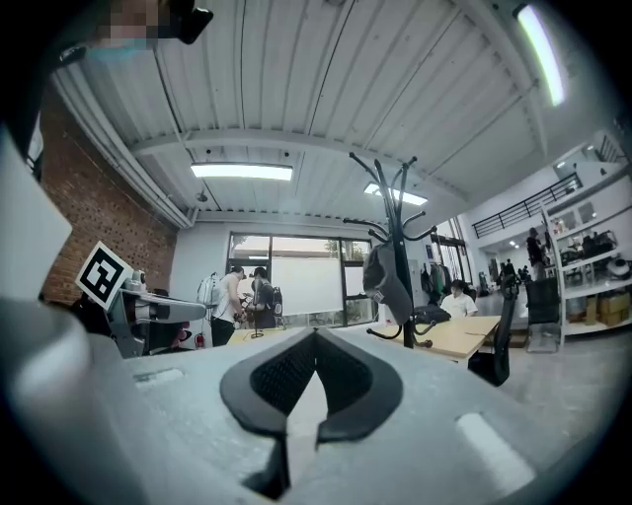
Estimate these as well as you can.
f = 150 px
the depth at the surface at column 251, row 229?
3.01 metres

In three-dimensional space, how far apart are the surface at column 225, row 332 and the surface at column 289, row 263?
1.97 metres

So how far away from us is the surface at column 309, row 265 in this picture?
3.40 metres

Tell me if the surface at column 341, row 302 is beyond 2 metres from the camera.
yep

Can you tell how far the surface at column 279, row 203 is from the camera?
2.69 metres

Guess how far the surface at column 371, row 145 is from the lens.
1.52 metres

